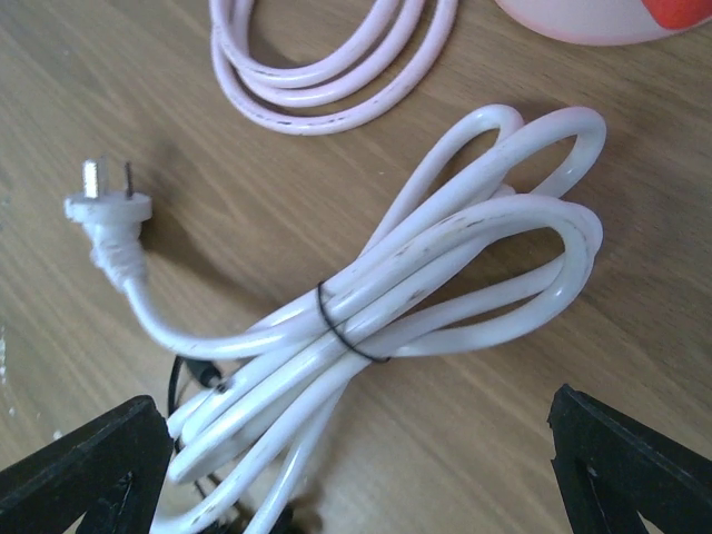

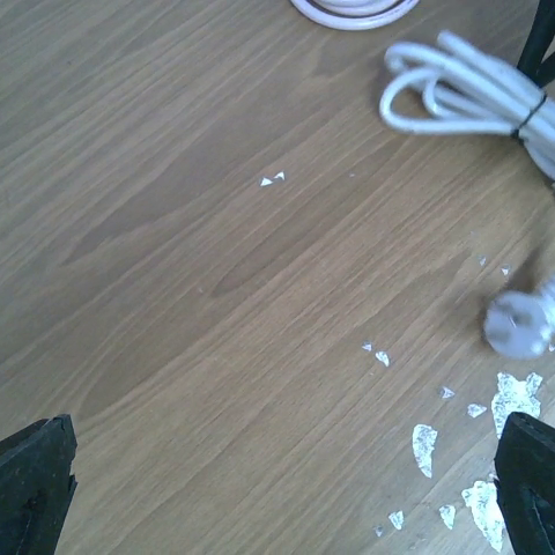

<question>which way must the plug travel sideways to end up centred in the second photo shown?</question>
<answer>Left.</answer>
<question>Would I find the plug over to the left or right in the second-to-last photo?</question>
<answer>Left.</answer>
